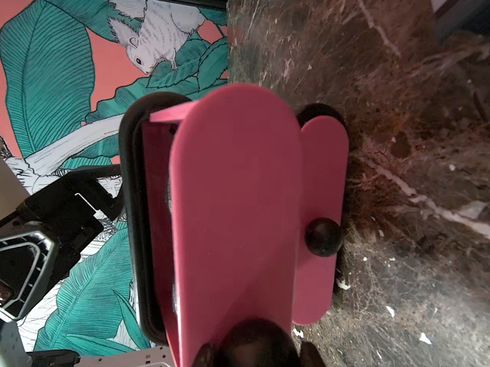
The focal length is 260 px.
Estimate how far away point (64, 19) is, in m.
0.612
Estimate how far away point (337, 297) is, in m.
0.254
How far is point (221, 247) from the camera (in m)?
0.089
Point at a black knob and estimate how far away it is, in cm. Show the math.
Position in the image: (324, 239)
Endpoints: (323, 218), (323, 256)
Apparent size = 256 − 218 = 38 px
True size ≈ 3.0 cm
Distance = focal length × true size ÷ apparent size = 260 × 3.0 ÷ 38 = 20.5 cm
